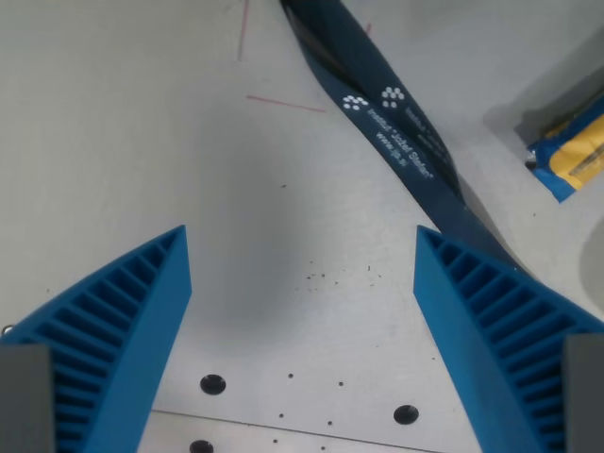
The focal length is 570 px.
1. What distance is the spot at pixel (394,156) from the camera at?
32.7 centimetres
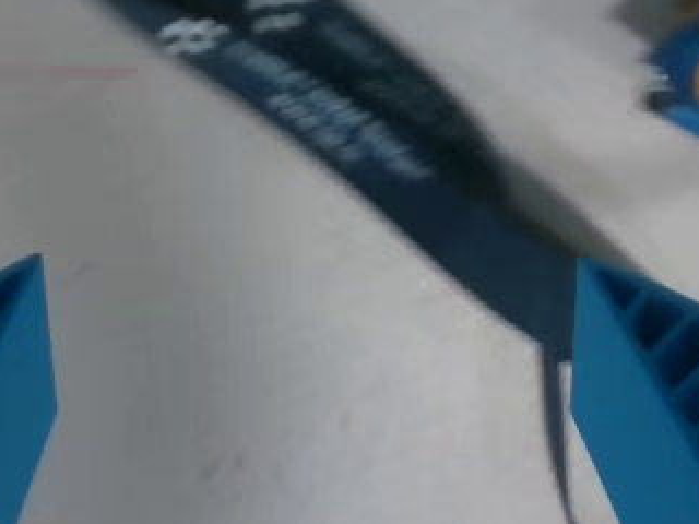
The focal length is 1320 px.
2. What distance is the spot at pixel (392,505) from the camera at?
34.8 centimetres
